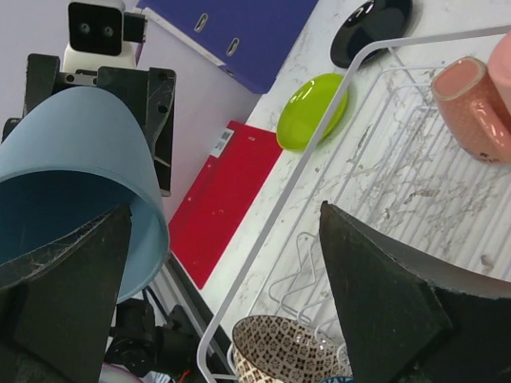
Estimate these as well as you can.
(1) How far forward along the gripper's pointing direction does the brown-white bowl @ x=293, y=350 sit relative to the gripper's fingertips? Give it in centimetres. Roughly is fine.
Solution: 2 cm.
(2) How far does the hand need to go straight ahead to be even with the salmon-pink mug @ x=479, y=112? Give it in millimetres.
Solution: 144 mm.
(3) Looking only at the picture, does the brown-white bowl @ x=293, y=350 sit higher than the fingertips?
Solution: No.
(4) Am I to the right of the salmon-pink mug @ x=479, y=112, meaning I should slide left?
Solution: No.
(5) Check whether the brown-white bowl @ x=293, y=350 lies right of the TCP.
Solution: Yes.
